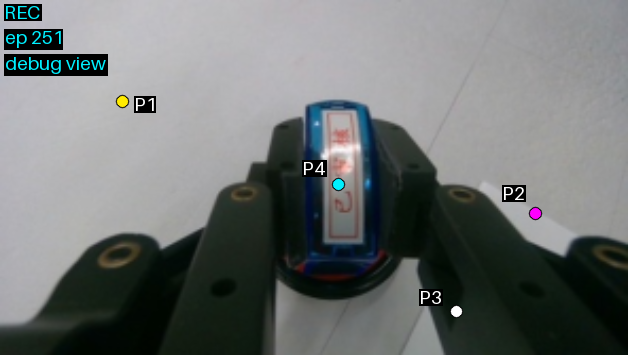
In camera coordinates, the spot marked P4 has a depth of 0.096 metres.
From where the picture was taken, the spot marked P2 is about 0.153 metres away.
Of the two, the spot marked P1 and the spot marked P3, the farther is the spot marked P1.
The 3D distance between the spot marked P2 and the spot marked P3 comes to 0.116 metres.
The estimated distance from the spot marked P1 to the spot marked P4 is 0.136 metres.
